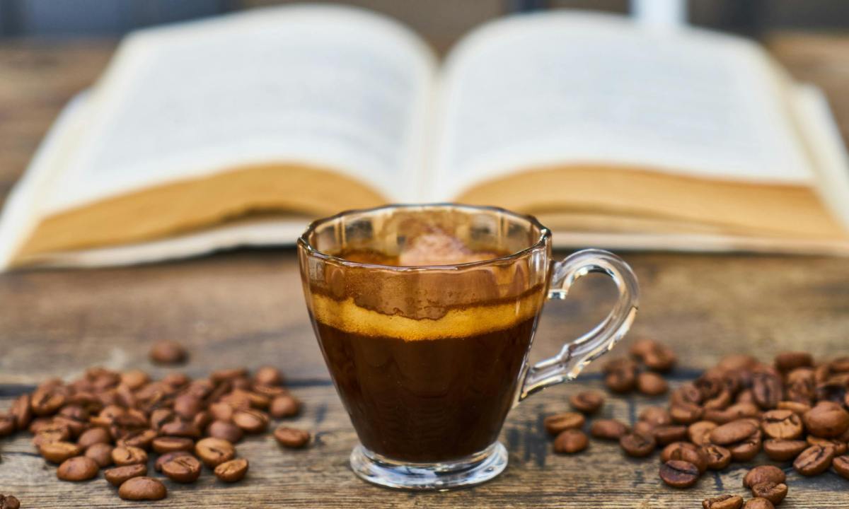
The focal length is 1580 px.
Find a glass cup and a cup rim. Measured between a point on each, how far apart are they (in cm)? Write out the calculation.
Glass cup: at (443, 331), depth ≈ 36.2 cm
Cup rim: at (428, 205), depth ≈ 40.3 cm
Difference across the image ≈ 3.0 cm
Depth difference = 40.3 − 36.2 = 4.1 cm
Total distance = √(difference across the image² + depth difference²) = √(3.0² + 4.1²) = 5.1 cm
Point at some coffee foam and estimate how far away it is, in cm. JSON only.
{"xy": [424, 326], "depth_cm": 36.0}
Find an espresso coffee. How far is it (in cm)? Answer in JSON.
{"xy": [426, 370], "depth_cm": 36.6}
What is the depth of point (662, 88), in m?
0.66
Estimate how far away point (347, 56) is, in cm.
70.7
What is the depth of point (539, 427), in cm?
40.9
